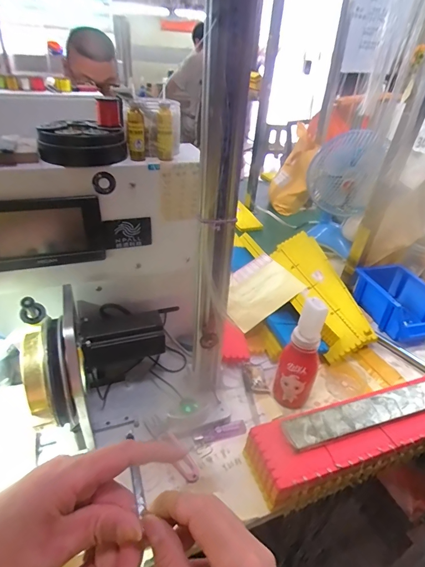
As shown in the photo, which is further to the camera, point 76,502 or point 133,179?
point 133,179

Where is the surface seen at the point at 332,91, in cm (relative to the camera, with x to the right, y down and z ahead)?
(43.8, -70.0, 128.0)

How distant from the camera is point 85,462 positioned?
25.5 centimetres

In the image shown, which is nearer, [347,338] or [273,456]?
[273,456]

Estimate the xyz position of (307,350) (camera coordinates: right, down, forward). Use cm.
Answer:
(13.5, 9.5, 49.7)

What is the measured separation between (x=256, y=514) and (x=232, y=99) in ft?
1.52

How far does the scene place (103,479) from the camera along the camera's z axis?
264 millimetres

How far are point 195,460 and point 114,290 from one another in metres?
0.26

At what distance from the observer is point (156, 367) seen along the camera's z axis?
588 mm

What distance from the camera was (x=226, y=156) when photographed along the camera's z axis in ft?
1.15

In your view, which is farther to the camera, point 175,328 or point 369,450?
point 175,328

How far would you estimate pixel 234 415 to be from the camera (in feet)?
1.72

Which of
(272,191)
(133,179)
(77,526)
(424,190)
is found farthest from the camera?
(272,191)

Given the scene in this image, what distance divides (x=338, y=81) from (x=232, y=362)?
3.831 feet

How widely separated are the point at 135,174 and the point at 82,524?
344 mm

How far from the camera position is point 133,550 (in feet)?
0.86

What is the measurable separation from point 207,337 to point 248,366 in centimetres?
18.7

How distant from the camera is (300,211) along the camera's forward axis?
1327 mm

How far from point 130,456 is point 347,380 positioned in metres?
0.44

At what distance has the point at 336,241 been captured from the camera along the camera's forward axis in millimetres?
1037

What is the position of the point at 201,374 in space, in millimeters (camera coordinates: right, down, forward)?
(-17, 134, 521)

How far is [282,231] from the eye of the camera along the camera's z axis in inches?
48.49

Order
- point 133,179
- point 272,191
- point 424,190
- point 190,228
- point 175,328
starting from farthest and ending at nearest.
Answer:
point 272,191, point 424,190, point 175,328, point 190,228, point 133,179
